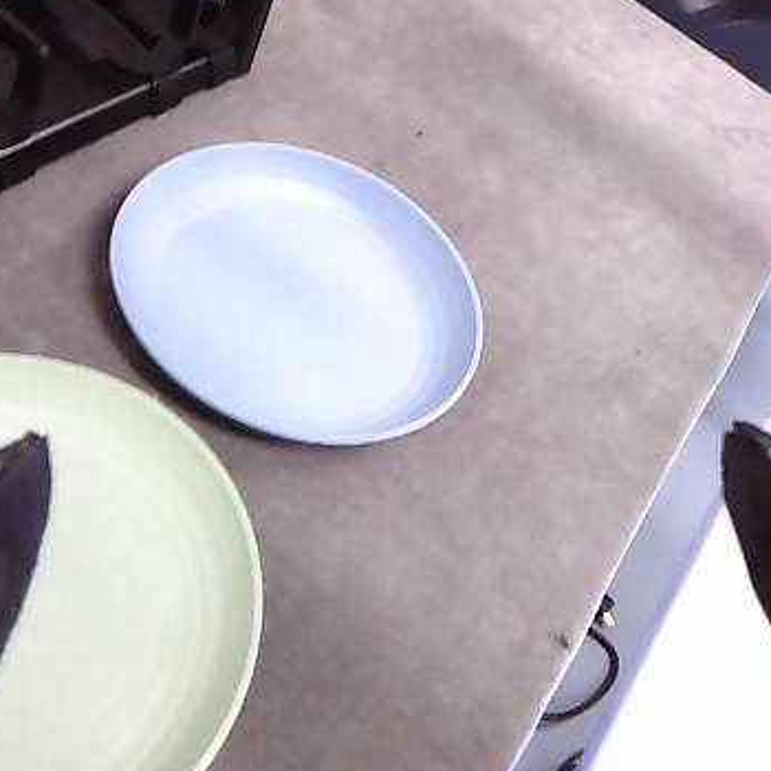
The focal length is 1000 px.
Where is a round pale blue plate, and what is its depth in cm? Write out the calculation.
Pixel: (287, 285)
Endpoints: (122, 206), (468, 379)
Size in the image = √((468 − 122)² + (379 − 206)²) = 387 px
Real size ≈ 20.0 cm
Distance from the camera = focal length × real size / size in the image = 1000 × 20.0 / 387 = 51.7 cm
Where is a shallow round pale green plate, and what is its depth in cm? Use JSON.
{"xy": [120, 681], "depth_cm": 36.6}
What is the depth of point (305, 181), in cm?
58.6
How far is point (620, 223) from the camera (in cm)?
69.3
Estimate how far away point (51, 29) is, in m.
0.590
